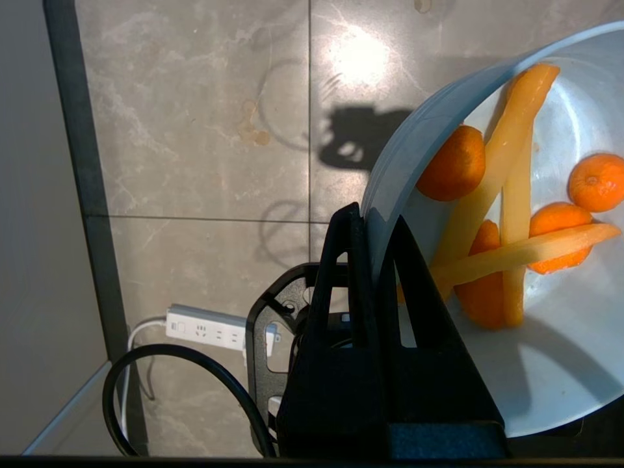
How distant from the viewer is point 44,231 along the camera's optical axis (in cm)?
60.3

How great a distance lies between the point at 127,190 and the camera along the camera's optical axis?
0.773 m

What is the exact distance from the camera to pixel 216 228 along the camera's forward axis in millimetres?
780

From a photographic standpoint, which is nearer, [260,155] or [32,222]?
[32,222]

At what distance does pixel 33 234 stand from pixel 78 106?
0.870ft

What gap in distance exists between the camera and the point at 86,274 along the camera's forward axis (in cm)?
70.4

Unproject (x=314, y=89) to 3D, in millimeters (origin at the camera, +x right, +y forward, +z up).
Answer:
(5, 688, 235)

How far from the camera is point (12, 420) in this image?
554 mm

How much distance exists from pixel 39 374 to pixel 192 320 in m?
0.264

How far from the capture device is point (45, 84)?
1.971 feet

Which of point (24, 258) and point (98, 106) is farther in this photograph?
point (98, 106)

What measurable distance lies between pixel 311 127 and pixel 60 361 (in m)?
0.533

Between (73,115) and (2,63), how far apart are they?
0.701 feet

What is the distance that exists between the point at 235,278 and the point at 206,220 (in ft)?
0.407

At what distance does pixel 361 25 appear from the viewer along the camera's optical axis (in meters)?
0.651

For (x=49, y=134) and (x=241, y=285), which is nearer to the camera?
(x=49, y=134)

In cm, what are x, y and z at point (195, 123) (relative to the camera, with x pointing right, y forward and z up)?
(-19.5, 72.5, 18.6)

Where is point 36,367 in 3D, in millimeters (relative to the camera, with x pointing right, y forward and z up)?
(-382, 596, -186)

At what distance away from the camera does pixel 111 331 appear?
0.874 metres

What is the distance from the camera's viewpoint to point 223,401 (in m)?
0.909

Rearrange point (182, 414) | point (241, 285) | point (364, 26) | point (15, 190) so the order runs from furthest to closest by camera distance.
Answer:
point (182, 414), point (241, 285), point (364, 26), point (15, 190)

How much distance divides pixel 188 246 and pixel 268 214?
0.552 ft

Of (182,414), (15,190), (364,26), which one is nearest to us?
(15,190)
